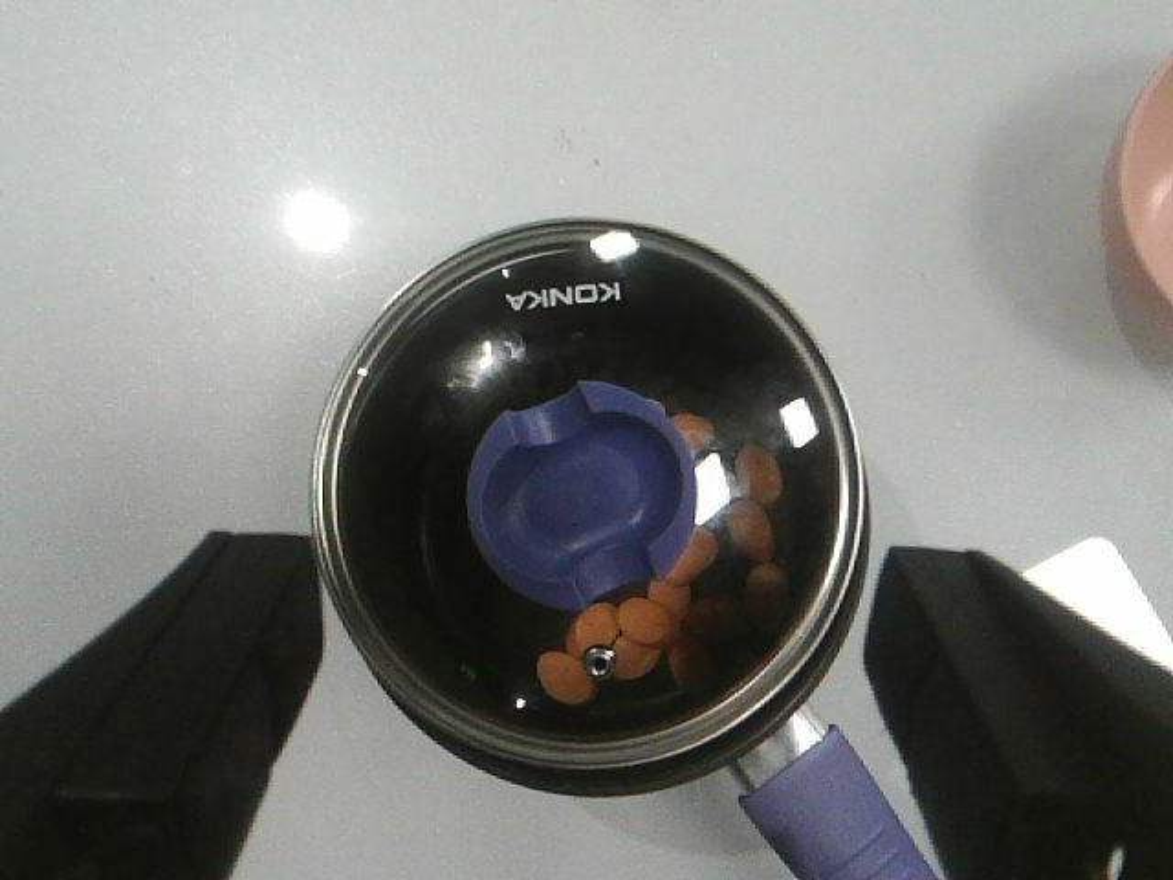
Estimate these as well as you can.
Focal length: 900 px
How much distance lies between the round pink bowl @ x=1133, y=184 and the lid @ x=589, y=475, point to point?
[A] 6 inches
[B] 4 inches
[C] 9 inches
C
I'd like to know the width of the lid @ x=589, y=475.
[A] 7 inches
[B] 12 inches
A
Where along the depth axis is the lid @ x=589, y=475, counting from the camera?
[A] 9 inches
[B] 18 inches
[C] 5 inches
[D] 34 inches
A
